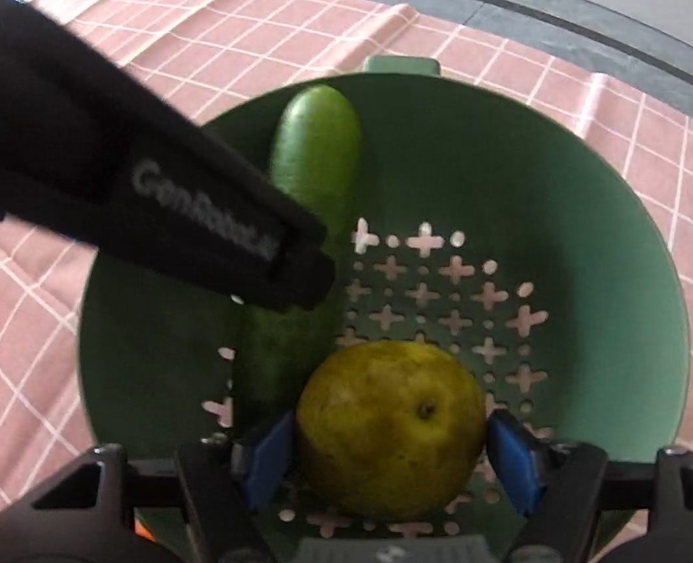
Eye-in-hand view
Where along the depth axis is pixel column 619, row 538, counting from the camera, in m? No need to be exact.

0.15m

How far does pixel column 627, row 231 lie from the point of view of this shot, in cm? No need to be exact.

16cm

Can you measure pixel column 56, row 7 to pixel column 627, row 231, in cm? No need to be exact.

64cm

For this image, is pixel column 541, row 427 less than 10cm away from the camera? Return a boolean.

false

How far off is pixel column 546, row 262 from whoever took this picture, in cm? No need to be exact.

20cm

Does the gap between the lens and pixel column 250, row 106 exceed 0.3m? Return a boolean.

false

